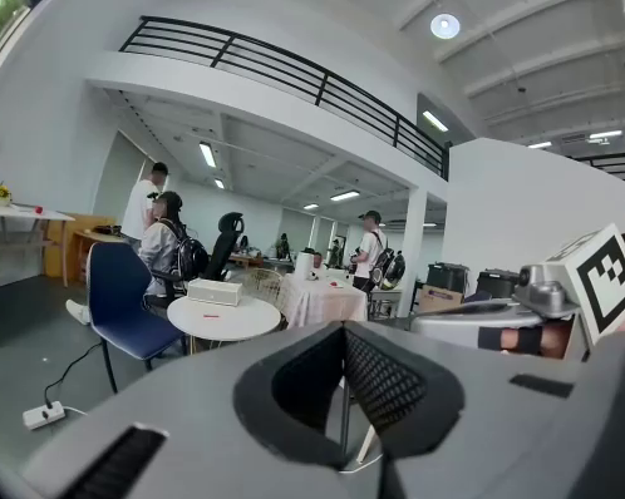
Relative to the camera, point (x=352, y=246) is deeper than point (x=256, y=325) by 5.51 m.
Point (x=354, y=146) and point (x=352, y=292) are 1.99 m apart.
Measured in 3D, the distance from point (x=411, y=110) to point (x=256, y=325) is 4.50 m.
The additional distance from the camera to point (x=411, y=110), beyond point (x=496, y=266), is 0.72 m.
